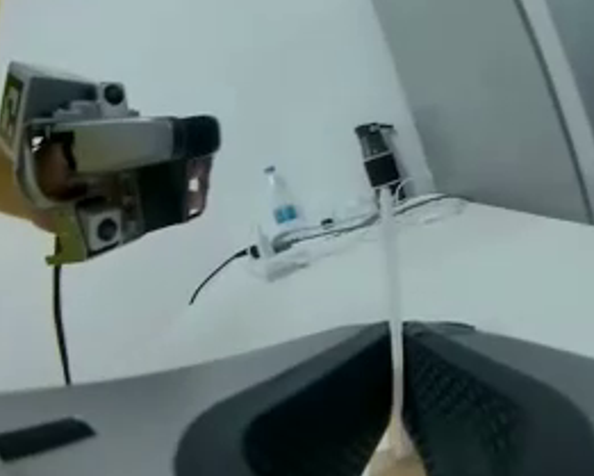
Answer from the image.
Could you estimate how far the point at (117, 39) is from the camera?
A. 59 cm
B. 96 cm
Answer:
B. 96 cm
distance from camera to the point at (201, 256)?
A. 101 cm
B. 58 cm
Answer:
A. 101 cm
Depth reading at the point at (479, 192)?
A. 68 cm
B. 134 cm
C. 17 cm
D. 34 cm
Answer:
A. 68 cm
